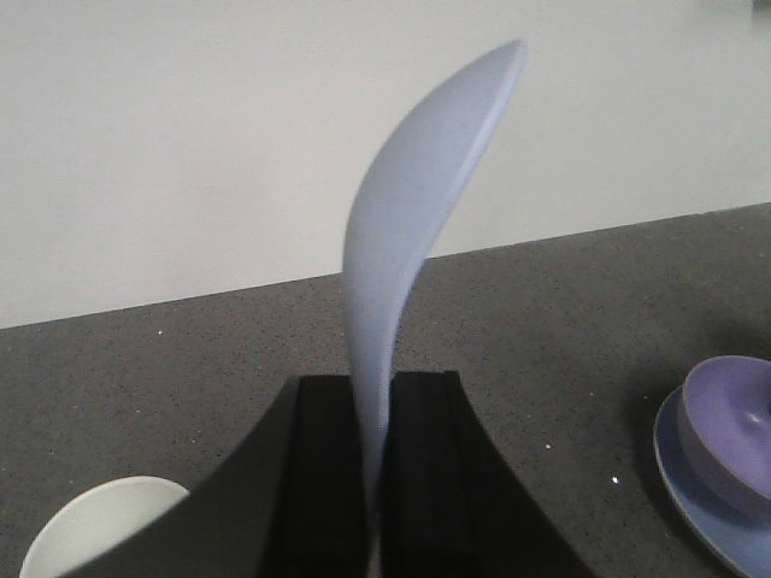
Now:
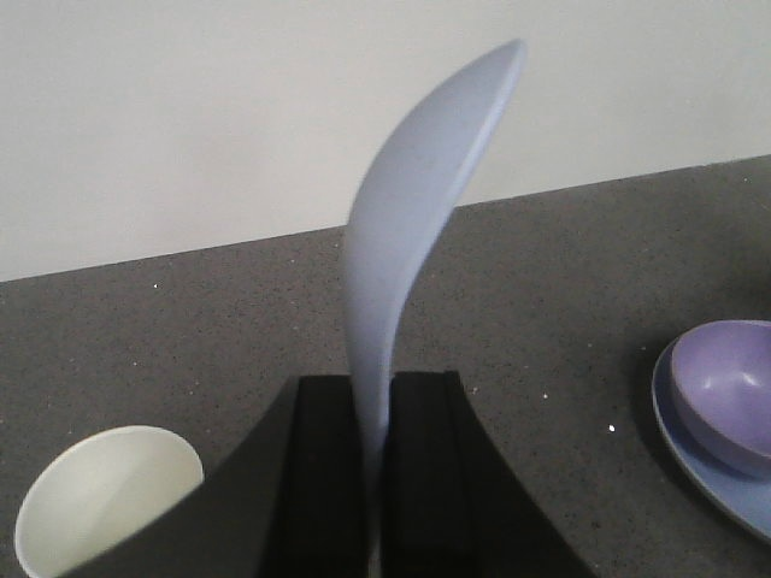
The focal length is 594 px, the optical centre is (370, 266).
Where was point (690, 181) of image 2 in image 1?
[688, 229]
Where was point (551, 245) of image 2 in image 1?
[551, 292]
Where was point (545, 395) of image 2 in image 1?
[547, 445]
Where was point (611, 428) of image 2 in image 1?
[614, 479]
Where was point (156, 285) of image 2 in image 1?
[159, 332]
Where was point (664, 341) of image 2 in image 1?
[666, 389]
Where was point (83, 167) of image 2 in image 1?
[93, 216]
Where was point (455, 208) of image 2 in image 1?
[457, 255]
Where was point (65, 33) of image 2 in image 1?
[81, 89]
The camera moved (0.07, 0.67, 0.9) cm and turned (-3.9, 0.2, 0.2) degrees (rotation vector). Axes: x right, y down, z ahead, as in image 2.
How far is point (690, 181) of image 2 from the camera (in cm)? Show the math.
Match in image 1: (688, 229)
Lens distortion: small
With the camera's turn undone = (688, 229) rotated by (3.9, -0.2, -0.2) degrees = (687, 187)
Parallax in y = 187 - 181 = 6 px, too small to triangulate
Estimated depth ~ 76.1 cm
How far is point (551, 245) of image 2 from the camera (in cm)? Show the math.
Match in image 1: (551, 292)
Lens distortion: small
With the camera's turn undone = (551, 292) rotated by (3.9, -0.2, -0.2) degrees = (549, 251)
Parallax in y = 251 - 245 = 6 px, too small to triangulate
Estimated depth ~ 66.6 cm
